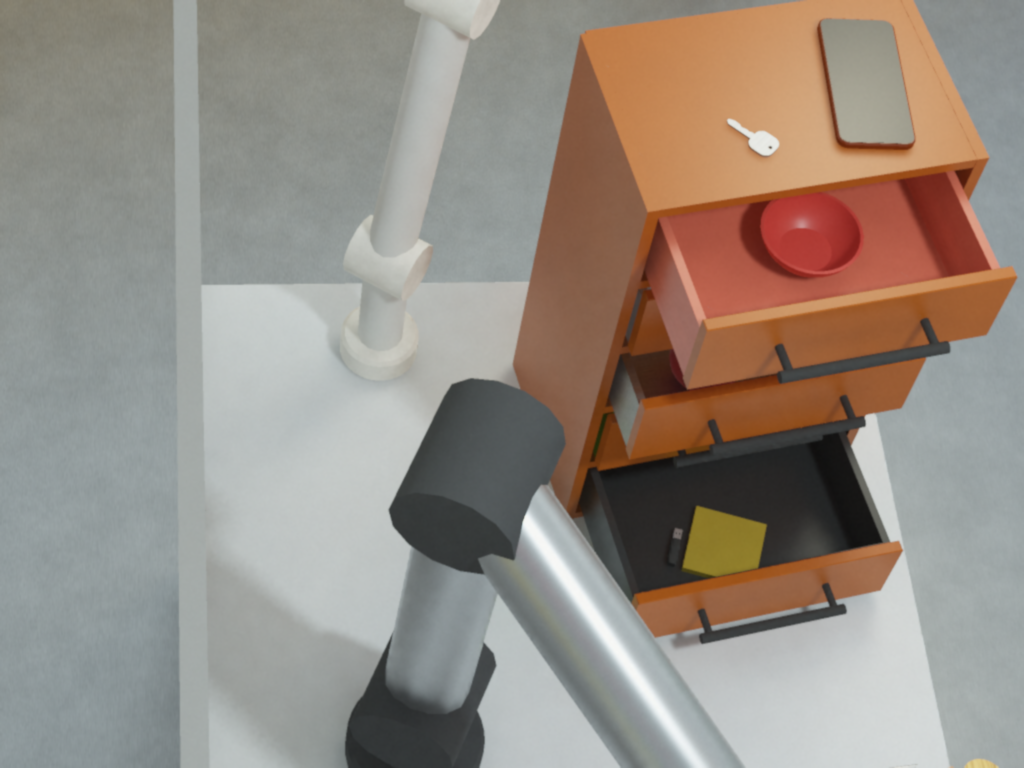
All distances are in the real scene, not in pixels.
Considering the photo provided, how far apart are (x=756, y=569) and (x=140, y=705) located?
3.352 feet

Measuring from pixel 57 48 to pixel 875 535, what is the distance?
174.5 cm

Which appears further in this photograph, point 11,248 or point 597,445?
point 11,248

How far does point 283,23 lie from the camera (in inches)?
135.91

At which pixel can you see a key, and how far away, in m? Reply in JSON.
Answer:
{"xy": [757, 140], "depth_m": 1.845}

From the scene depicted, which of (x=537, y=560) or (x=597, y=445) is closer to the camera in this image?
(x=537, y=560)

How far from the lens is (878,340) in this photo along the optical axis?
72.69 inches

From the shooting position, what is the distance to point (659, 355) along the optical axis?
2097 mm

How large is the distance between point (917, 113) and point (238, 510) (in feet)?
2.636

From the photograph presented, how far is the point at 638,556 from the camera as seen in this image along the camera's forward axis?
2.214 meters

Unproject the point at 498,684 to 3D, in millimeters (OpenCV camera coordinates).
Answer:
(-13, 299, 2135)

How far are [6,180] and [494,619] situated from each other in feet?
4.587

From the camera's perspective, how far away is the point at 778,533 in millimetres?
2248

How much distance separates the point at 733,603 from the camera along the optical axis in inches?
84.53

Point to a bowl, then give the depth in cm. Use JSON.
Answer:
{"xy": [812, 234], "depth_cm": 192.6}

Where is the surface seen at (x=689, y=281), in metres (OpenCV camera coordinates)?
(0.149, -0.086, 1.797)

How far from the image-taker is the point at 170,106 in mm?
3335

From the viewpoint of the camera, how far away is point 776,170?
6.015ft

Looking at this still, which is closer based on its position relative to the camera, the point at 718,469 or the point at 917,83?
the point at 917,83
